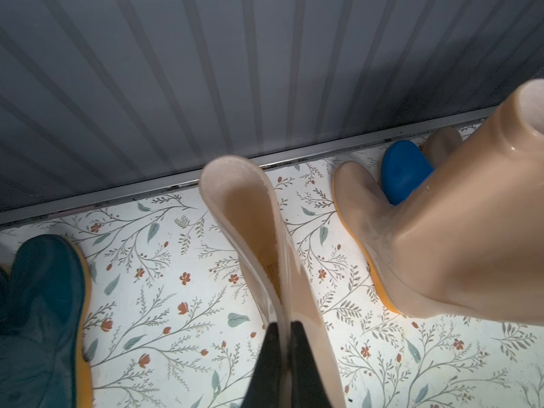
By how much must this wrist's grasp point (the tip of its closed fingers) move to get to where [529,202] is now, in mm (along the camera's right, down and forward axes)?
(172, -51, 52)

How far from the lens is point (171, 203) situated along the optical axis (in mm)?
401

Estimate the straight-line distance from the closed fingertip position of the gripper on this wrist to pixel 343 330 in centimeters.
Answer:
28.1

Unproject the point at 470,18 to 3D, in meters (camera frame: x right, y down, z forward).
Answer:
(0.273, -0.239, 0.299)

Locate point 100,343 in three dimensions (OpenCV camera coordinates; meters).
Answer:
(-0.236, 0.180, 0.327)

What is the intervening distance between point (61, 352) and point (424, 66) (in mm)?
620

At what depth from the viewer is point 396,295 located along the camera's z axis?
0.298m

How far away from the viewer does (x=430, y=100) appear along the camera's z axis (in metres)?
0.437

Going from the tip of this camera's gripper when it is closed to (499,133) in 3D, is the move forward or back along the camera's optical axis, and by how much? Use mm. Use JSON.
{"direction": "forward", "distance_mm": 42}

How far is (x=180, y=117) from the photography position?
0.337m

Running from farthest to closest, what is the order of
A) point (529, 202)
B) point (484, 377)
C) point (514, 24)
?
1. point (514, 24)
2. point (484, 377)
3. point (529, 202)

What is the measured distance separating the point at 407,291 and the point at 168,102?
0.382 metres

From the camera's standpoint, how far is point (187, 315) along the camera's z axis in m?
0.338

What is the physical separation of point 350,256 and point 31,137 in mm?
472

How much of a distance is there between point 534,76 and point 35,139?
878 millimetres

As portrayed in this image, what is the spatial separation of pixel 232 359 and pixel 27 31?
1.297 ft

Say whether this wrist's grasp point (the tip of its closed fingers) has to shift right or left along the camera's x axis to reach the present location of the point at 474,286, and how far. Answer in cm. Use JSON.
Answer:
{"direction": "right", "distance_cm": 17.9}

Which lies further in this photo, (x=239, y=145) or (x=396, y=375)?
(x=239, y=145)

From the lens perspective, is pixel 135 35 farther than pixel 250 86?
No

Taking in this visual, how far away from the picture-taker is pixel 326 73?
0.327 meters

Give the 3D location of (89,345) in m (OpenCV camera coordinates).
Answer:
(-0.250, 0.182, 0.327)

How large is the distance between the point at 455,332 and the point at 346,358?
0.552ft

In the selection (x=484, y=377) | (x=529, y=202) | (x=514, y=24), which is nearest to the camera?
(x=529, y=202)

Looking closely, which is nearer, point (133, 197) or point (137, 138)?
point (137, 138)

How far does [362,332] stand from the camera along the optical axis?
32.6 centimetres

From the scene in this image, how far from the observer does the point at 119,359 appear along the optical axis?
32.0 centimetres

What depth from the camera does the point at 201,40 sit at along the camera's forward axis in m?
0.254
